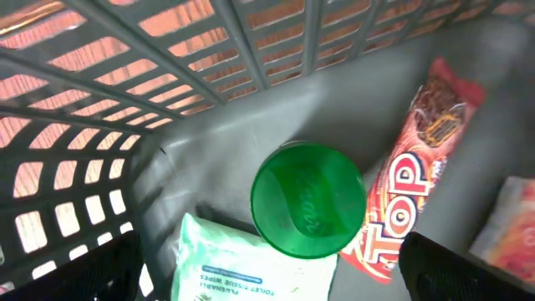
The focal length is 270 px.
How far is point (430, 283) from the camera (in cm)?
7.7
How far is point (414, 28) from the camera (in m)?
0.192
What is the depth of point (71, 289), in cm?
6.4
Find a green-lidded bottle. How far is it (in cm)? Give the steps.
Position in the image: (308, 200)
Edge pixels: (253, 182), (363, 219)
Apparent size = √((363 − 253)² + (219 − 182)²) = 116 px
Actual size ≈ 6.4 cm
Distance from the camera = focal length × actual size ÷ apparent size = 270 × 6.4 ÷ 116 = 14.9 cm
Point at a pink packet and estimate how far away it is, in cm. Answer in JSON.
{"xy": [512, 226], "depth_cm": 20.2}
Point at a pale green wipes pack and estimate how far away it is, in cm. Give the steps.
Position in the image: (242, 272)
Edge pixels: (176, 256), (332, 278)
Apparent size = √((332 − 176)² + (278 − 256)²) = 158 px
Actual size ≈ 13.0 cm
Distance from the camera = focal length × actual size ÷ apparent size = 270 × 13.0 ÷ 158 = 22.2 cm
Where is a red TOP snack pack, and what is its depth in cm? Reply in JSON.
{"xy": [410, 184], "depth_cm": 21.0}
